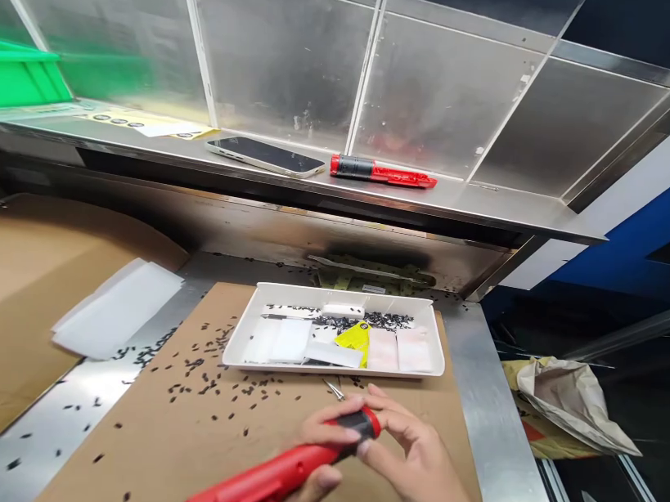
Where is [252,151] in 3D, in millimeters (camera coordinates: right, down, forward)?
(-137, -226, 477)

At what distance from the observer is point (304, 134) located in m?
0.437

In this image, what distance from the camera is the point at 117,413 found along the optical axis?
0.464m

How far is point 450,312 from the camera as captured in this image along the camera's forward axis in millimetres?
679

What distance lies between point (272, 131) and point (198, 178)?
0.227 metres

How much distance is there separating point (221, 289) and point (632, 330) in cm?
112.5

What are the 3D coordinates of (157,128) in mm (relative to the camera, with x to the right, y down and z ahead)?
(-244, -228, 413)

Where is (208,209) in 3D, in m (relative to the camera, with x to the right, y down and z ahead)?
(-0.273, -0.124, 0.642)

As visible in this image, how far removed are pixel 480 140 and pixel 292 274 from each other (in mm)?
581

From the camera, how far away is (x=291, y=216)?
1.974ft

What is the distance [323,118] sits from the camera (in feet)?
1.338

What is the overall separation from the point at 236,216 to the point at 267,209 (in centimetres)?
8.2

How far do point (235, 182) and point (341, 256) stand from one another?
12.27 inches

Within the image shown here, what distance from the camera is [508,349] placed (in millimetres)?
1278

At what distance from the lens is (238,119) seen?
1.453 ft

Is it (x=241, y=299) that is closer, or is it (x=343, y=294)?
(x=343, y=294)

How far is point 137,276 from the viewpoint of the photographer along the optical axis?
622mm

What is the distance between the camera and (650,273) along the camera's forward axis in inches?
25.51

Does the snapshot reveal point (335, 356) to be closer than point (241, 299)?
Yes

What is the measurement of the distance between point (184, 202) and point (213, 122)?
26.3cm
